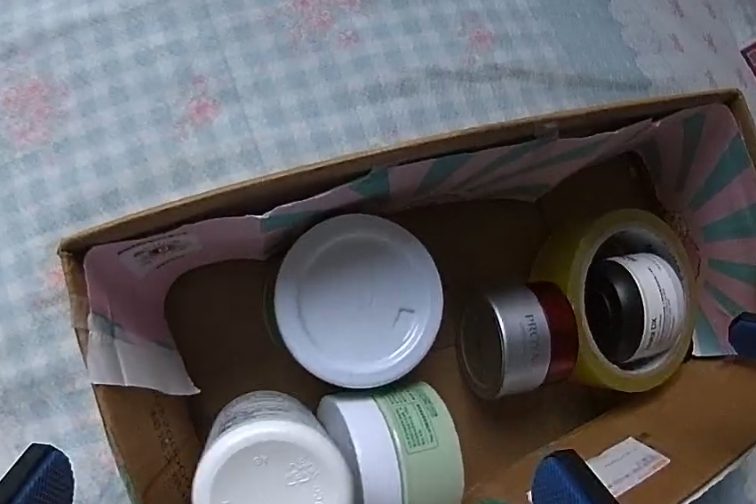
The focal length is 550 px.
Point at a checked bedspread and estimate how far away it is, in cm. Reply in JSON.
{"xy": [127, 19], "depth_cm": 25.6}
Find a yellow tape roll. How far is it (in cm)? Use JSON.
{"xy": [616, 308], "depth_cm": 23.1}
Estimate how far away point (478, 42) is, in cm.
27.3
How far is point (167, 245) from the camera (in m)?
0.19
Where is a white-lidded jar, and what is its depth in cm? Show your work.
Position in the image: (359, 313)
Endpoints: (307, 370), (409, 232)
Apparent span = sqrt((409 - 307)**2 + (370 - 232)**2) = 172 px
Physical span ~ 6.7 cm
Distance from the camera = focal length * physical span / apparent span = 550 * 6.7 / 172 = 21.4 cm
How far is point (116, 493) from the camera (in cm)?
24.4
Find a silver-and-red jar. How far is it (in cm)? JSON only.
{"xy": [519, 339], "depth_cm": 22.0}
